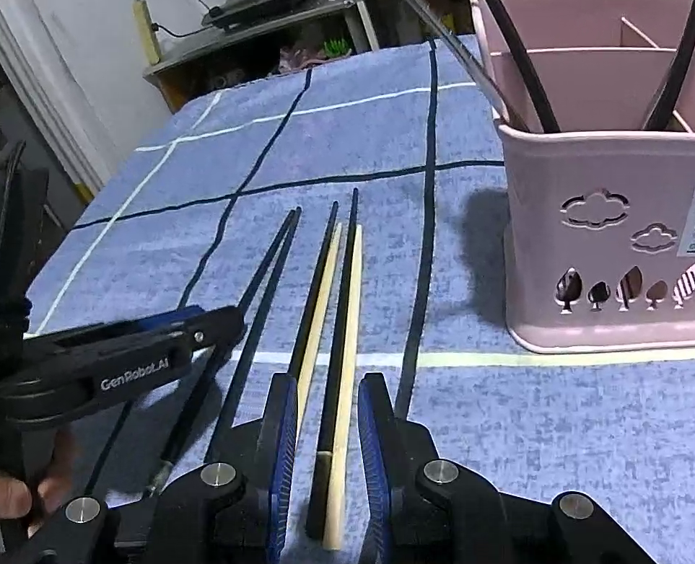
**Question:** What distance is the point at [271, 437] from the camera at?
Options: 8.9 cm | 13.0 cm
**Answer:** 8.9 cm

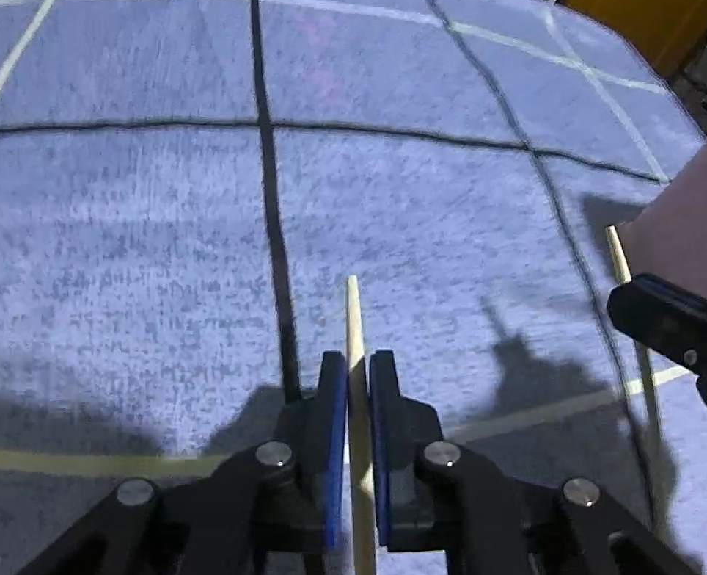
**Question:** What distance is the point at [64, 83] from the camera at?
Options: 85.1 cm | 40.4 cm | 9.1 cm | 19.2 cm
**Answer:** 19.2 cm

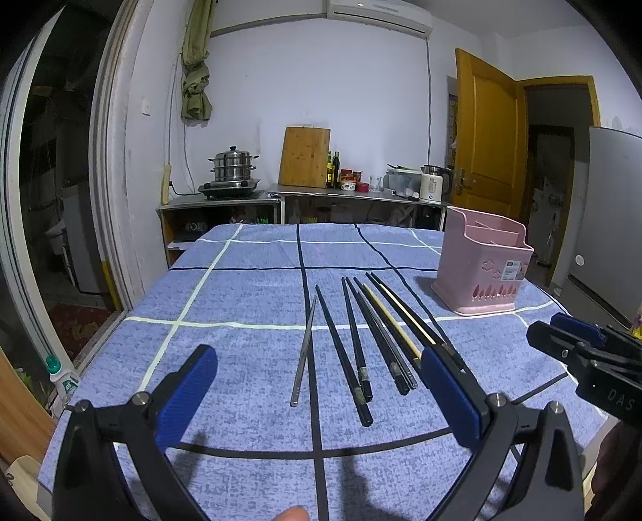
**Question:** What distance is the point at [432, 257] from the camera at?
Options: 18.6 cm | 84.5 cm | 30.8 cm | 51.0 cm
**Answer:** 51.0 cm

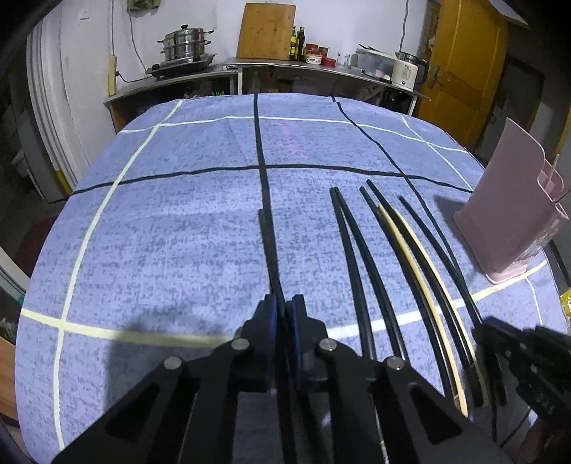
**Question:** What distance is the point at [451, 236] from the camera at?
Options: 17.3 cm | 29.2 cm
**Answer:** 17.3 cm

